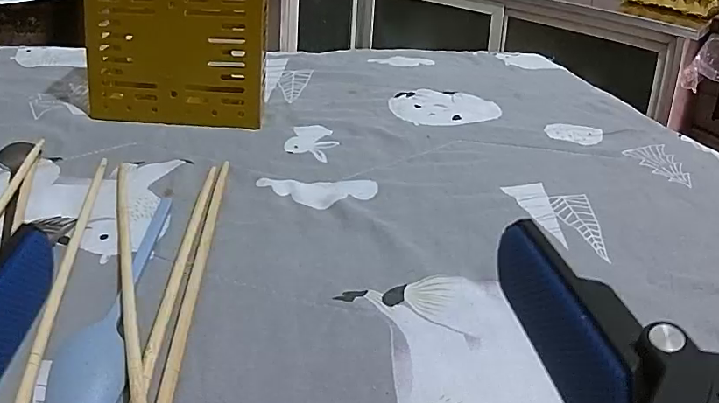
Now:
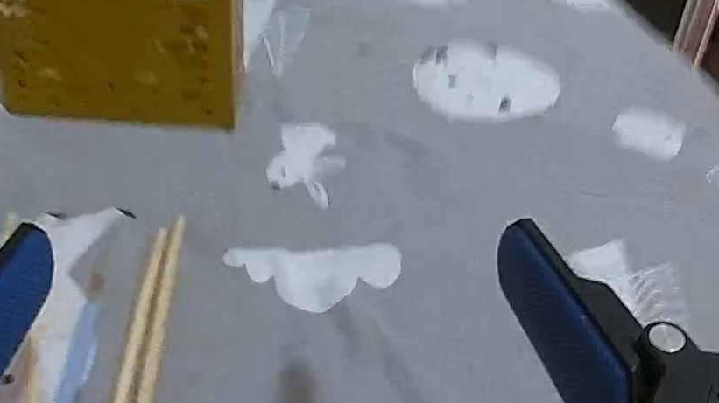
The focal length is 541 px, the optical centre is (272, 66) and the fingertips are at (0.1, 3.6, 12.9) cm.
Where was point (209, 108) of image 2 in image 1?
[242, 111]
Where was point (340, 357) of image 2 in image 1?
[338, 228]
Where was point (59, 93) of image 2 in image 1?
[132, 101]
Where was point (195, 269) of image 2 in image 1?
[235, 187]
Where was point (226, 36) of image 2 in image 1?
[256, 58]
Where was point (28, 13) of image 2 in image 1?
[116, 39]
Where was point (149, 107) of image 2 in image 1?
[198, 112]
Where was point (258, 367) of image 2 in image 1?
[281, 232]
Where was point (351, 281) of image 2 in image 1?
[343, 195]
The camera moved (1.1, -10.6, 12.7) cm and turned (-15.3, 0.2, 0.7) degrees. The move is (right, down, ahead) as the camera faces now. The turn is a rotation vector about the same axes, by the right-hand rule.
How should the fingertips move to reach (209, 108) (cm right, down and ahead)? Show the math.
In image 1: (242, 111)
Lens distortion: small
Without the rotation = (242, 111) rotated by (15.3, -0.2, -0.7) degrees = (239, -34)
Shift in y = -34 − 108 = -142 px
Pixels from centre = -34 − 66 = -100 px
Depth = (focal length × move down − pixels from centre × move ahead) / shift = (541 × (-10.6) − (-100) × 12.7) / (-142) = (-5734.6 − (-1270)) / (-142) = -4464.6 / (-142) = 31.4 cm
Right of the camera = (x − centre x) × depth / focal length = (209 − 272) × 31.4 / 541 = -3.7 cm
Down from the camera = (y − centre y) × depth / focal length = (108 − 66) × 31.4 / 541 = 2.4 cm
From the fingertips = (right, down, depth) − fingertips = (-3.7, 2.4, 31.4) − (0.1, 3.6, 12.9) = (-3.8, -1.2, 18.5) cm
Between the fingers? no
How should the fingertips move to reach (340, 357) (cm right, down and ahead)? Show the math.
In image 1: (338, 228)
Lens distortion: too large to triangulate
Depth ≈ 19.3 cm
Right of the camera ≈ 2.7 cm
Down from the camera ≈ 11.7 cm
From the fingertips = (right, down, depth) − fingertips = (2.7, 11.7, 19.3) − (0.1, 3.6, 12.9) = (2.6, 8.1, 6.4) cm
Between the fingers? no
